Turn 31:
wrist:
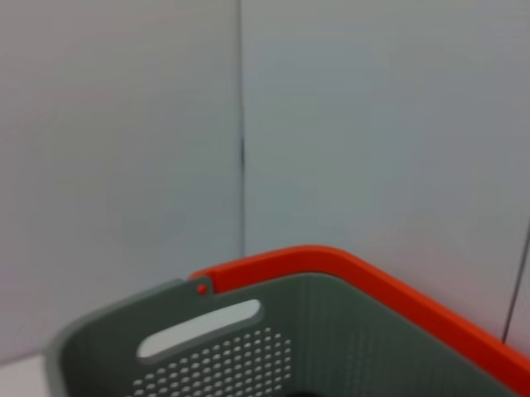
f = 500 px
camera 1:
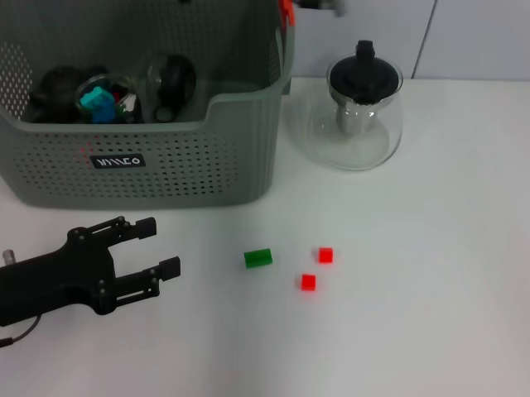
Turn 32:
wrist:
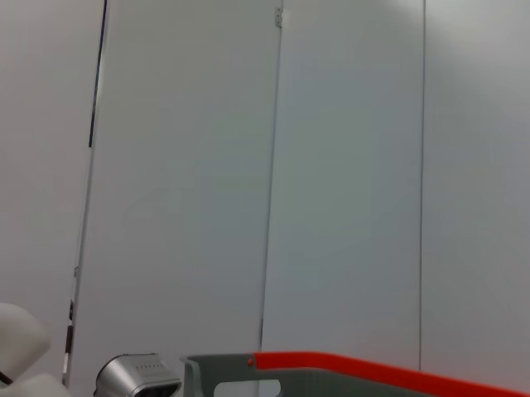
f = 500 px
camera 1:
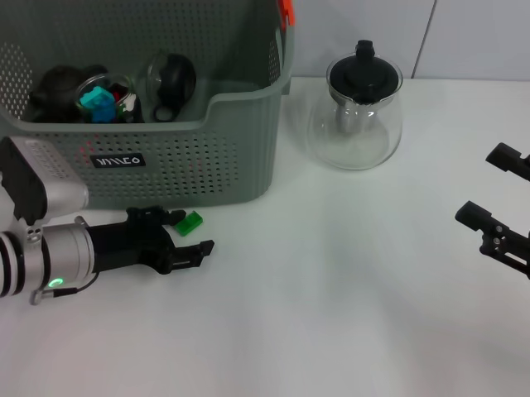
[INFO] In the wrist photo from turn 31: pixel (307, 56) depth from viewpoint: 49.6 centimeters
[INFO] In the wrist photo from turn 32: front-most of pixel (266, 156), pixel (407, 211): pixel (407, 211)
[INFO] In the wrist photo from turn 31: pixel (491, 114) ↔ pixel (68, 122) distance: 41.0 centimeters
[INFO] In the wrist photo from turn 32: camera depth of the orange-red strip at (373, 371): 69.4 centimeters
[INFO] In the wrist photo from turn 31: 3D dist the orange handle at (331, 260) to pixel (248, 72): 25.8 centimeters
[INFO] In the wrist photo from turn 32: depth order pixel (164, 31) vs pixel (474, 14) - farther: pixel (164, 31)
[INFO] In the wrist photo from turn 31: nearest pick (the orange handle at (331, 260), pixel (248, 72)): the orange handle at (331, 260)
